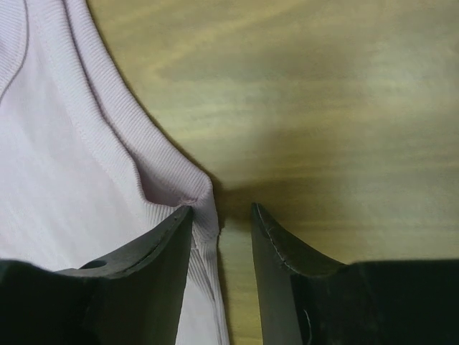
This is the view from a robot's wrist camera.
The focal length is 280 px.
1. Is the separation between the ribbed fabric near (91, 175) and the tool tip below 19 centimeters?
Yes
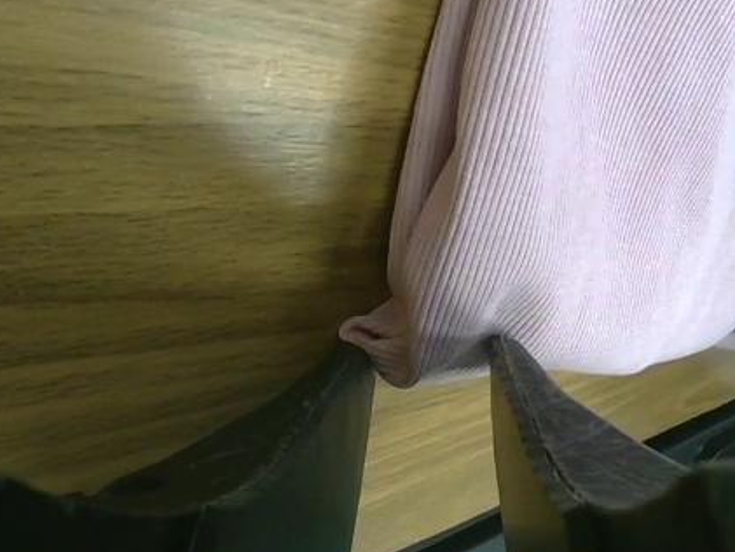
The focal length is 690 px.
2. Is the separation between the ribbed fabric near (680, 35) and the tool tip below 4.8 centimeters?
No
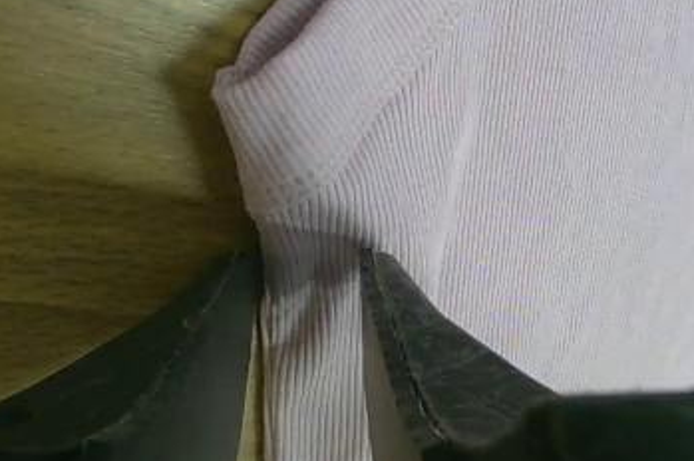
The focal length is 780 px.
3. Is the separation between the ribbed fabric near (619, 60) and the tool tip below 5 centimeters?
No
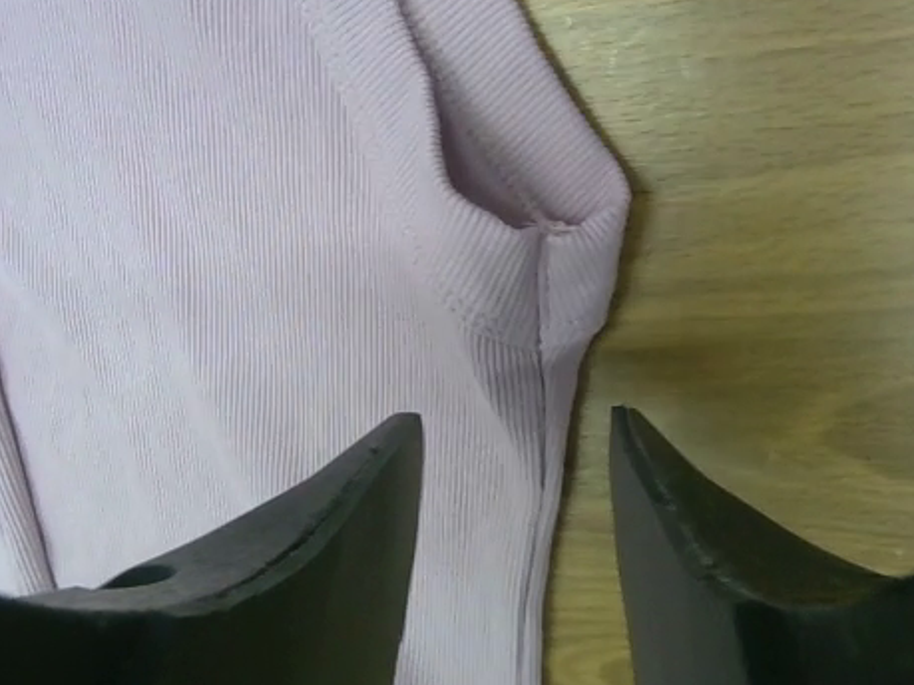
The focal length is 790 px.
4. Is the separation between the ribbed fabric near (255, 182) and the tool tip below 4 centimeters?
No
